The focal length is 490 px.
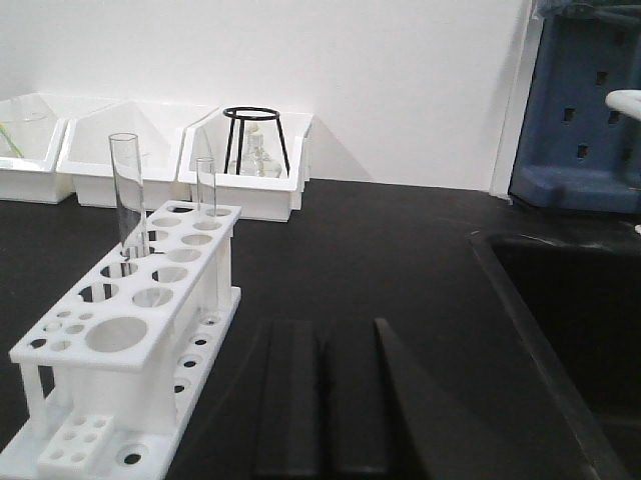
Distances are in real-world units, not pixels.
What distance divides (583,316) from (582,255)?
9.0cm

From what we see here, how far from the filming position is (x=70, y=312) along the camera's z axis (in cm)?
28.5

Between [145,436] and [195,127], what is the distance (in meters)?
0.454

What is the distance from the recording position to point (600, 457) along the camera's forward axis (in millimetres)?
331

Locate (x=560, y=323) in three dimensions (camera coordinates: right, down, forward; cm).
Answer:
(32.8, 13.5, 68.5)

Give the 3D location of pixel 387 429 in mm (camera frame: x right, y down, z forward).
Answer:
(11, 32, 79)

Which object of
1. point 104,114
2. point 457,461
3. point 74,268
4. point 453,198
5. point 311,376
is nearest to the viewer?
point 457,461

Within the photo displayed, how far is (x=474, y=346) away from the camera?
440mm

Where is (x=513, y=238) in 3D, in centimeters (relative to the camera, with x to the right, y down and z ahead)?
(25.9, 1.8, 67.0)

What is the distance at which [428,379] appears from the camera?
89 millimetres

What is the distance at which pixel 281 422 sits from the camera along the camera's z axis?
7.7cm

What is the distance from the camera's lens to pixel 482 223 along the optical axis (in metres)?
0.714

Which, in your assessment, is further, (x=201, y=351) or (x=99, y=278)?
(x=201, y=351)

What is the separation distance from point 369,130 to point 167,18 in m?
0.366

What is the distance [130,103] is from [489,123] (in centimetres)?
58.9

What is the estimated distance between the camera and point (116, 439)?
0.993 feet

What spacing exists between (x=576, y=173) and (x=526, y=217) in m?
0.132

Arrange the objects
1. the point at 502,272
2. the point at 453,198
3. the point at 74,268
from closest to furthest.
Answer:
the point at 74,268 < the point at 502,272 < the point at 453,198

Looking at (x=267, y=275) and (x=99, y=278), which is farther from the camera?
(x=267, y=275)

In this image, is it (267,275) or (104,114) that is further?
(104,114)

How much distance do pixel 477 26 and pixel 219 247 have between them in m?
0.576

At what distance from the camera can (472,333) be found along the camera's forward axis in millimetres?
459

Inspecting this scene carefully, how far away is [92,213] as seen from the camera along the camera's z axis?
26.16 inches
